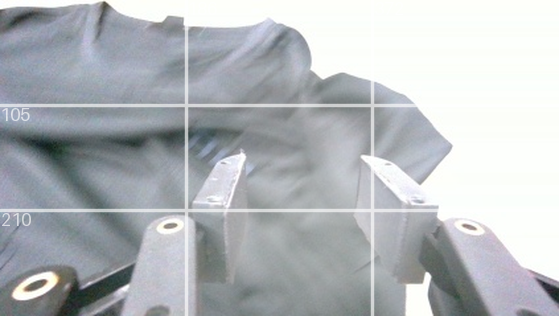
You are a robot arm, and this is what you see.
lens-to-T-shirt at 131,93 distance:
21.9 centimeters
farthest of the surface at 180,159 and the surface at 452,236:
The surface at 180,159
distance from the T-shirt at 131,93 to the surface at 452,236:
22.8 centimeters
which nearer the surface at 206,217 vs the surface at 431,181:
The surface at 206,217
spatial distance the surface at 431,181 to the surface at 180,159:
16.3 centimeters
